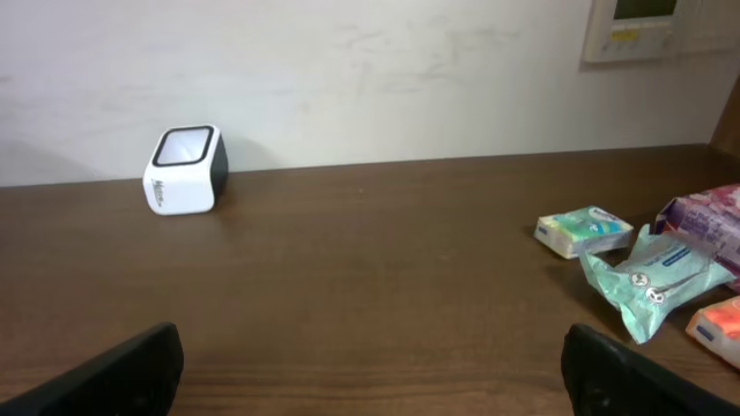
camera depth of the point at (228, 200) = 54.3 centimetres
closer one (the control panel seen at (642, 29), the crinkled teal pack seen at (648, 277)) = the crinkled teal pack
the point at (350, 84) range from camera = 57.9 centimetres
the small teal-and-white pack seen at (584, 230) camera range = 37.2 centimetres
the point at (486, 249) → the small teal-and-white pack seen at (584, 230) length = 9.7 centimetres
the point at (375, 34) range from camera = 54.6 centimetres
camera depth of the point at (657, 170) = 54.5 centimetres
